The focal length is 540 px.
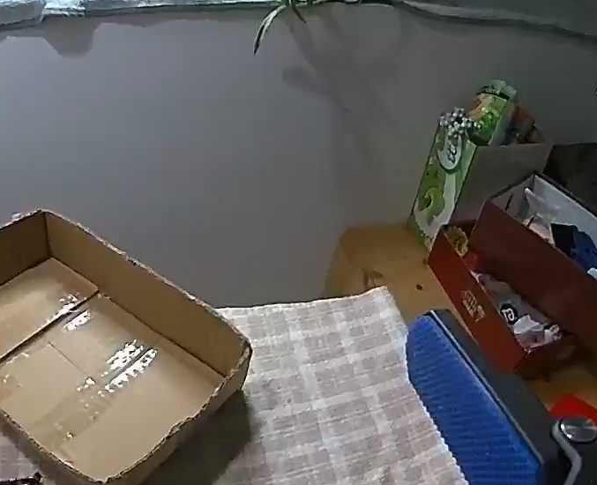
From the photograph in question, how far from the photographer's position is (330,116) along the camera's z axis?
2.827 ft

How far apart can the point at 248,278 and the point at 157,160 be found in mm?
324

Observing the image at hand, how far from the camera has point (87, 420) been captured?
390 millimetres

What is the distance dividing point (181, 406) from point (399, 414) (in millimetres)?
184

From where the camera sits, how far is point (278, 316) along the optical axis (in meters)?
0.520

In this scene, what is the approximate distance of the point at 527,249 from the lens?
79.6cm

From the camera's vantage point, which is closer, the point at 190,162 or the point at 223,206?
the point at 190,162

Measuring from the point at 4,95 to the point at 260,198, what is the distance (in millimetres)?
451

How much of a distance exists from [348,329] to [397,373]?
0.066 metres

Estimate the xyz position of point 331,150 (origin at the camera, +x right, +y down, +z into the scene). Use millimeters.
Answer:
(56, -153, 906)

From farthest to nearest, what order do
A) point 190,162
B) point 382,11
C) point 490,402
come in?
point 190,162, point 382,11, point 490,402

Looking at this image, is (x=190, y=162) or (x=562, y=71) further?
(x=562, y=71)

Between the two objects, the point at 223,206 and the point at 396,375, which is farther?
the point at 223,206

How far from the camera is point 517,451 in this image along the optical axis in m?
0.081

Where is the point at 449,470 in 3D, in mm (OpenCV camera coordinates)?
(132, 191, 415)

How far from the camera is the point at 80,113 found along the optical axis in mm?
722

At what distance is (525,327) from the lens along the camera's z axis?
0.788 meters

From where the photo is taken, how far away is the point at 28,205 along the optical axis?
0.793 metres

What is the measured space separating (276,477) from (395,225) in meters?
0.741

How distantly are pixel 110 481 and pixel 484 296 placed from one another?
67.1cm

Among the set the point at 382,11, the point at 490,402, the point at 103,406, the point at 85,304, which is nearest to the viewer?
the point at 490,402

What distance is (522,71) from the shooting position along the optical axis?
3.029 ft

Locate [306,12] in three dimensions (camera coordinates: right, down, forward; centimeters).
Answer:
(2.0, -32.6, 73.3)
